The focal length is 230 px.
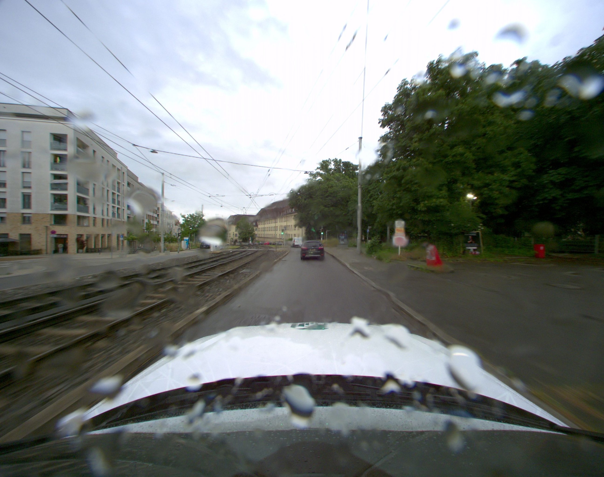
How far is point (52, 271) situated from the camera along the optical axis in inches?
533

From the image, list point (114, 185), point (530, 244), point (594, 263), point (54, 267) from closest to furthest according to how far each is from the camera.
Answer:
point (594, 263) < point (530, 244) < point (54, 267) < point (114, 185)

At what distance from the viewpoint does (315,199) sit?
55.7 metres

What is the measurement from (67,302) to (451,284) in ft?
36.5

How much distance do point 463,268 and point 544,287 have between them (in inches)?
130

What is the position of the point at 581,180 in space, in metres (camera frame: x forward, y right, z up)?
(13.30, 16.20, 3.29)

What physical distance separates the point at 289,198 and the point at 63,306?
176ft

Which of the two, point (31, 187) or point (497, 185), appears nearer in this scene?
point (497, 185)

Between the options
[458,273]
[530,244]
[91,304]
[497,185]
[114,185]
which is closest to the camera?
[91,304]

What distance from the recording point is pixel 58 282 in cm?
920

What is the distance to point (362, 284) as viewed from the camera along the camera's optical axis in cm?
743

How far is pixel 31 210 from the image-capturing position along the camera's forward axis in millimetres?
32452

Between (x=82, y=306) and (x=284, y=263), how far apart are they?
931 centimetres

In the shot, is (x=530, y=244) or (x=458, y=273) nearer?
(x=458, y=273)

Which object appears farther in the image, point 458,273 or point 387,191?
point 387,191

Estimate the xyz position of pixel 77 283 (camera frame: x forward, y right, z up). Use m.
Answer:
(9.09, -9.18, -1.84)

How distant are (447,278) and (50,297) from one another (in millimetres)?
12923

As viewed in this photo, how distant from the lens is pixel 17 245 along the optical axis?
32.3 m

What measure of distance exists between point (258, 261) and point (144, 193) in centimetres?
7757

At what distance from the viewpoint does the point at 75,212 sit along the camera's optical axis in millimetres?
33727

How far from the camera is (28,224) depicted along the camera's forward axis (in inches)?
1275

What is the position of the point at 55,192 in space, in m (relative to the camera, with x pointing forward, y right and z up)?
(32.88, -36.54, 6.35)

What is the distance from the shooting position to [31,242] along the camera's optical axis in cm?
3242
